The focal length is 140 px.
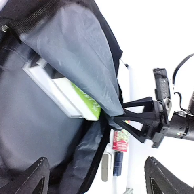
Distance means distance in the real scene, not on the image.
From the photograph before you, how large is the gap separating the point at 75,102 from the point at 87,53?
101 millimetres

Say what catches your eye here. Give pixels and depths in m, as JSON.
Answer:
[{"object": "red book", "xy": [121, 141], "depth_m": 0.561}, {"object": "dark-blue case", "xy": [117, 162], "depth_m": 0.510}, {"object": "green-covered book", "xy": [79, 102], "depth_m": 0.245}]

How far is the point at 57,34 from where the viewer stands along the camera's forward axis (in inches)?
5.52

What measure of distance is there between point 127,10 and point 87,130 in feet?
1.504

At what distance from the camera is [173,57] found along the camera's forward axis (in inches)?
28.25

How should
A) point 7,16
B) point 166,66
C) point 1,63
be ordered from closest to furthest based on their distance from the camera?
point 7,16 < point 1,63 < point 166,66

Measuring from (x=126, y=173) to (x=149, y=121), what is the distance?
553 millimetres

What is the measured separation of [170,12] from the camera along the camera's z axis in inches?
16.76

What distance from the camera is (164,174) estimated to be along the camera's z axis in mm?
65

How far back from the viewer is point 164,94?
21.9 centimetres

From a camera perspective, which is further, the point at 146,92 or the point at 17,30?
the point at 146,92

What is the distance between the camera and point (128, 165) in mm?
680

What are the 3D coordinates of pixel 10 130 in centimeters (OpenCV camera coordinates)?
(-12.6, 4.9, 17.0)

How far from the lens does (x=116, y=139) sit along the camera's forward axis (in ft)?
1.768

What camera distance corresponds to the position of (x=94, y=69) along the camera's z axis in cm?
19.1

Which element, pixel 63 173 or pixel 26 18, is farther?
pixel 63 173

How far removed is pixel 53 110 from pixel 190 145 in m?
0.675

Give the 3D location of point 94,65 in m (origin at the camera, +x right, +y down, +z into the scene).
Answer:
(-0.004, -0.044, 0.189)
